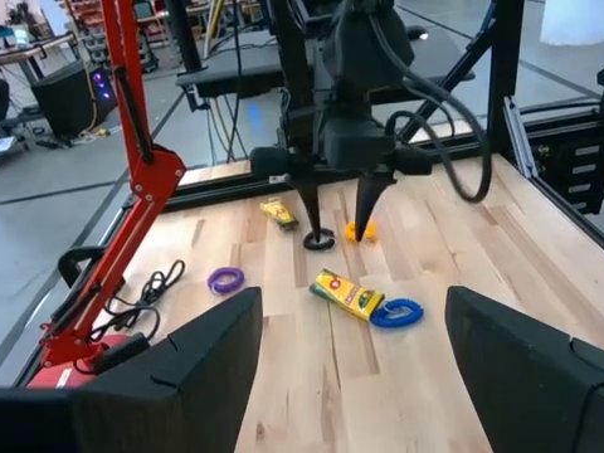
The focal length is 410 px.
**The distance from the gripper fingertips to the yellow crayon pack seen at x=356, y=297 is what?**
~0.39m.

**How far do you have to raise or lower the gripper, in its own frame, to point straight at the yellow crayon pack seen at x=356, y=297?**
Down by 0.19m.

